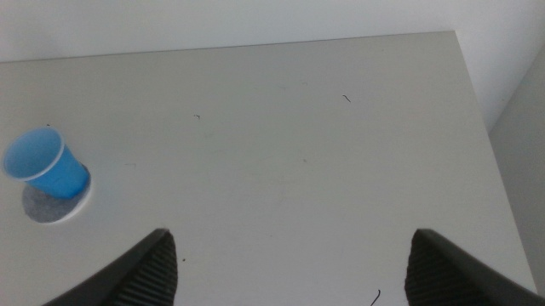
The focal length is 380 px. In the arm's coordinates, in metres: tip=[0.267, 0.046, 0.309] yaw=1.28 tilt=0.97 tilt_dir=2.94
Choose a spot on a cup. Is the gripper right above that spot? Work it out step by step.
Cup: at (45, 164)
Spot straight below the gripper: below the picture
Offset right in the picture ~ -0.298 m
Offset up in the picture ~ 0.198 m
Picture right, in the arm's axes = (cos(yaw), sin(yaw)) = (cos(1.28), sin(1.28)) = (0.287, 0.958)
Picture up, in the arm's axes = (-sin(yaw), cos(yaw)) = (-0.958, 0.287)
Move = offset right * picture right + offset up * picture up = -0.298 * (0.287, 0.958) + 0.198 * (-0.958, 0.287) = (-0.275, -0.229) m
Goal = tip + move = (0.267, 0.046) + (-0.275, -0.229) = (-0.008, -0.183) m
Length of the move = sqrt((-0.275)**2 + (-0.229)**2) = 0.358 m
Lined up (within 0.02 m)? 0.358 >= 0.02, so no
